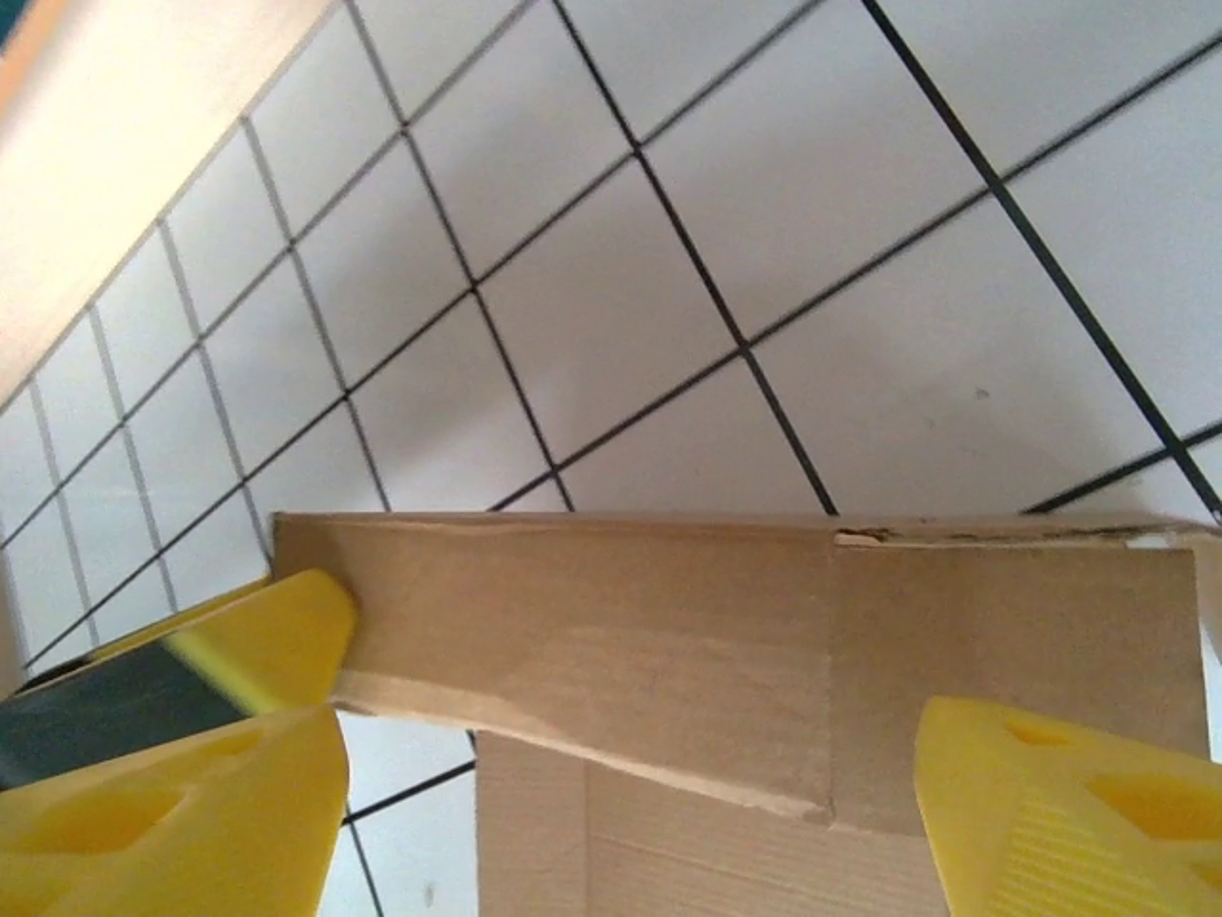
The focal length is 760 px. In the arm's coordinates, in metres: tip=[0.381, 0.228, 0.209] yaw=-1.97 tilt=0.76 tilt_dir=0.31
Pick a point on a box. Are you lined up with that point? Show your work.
Box: at (694, 692)
Spot straight below the gripper: (742, 689)
Error right in the picture ≈ -0.008 m
Error up in the picture ≈ -0.001 m
Picture right, in the arm's axes = (cos(yaw), sin(yaw)) = (cos(-1.97), sin(-1.97)) = (-0.389, -0.921)
Picture up, in the arm's axes = (-sin(yaw), cos(yaw)) = (0.921, -0.389)
Move = error right * picture right + error up * picture up = -0.008 * (-0.389, -0.921) + (-0.001) * (0.921, -0.389) = (0.002, 0.008) m
Target = tip + move = (0.381, 0.228) + (0.002, 0.008) = (0.383, 0.236) m
Length of the move = sqrt(0.002^2 + 0.008^2) = 0.008 m
Lined up (within 0.02 m)? 0.008 < 0.02, so yes
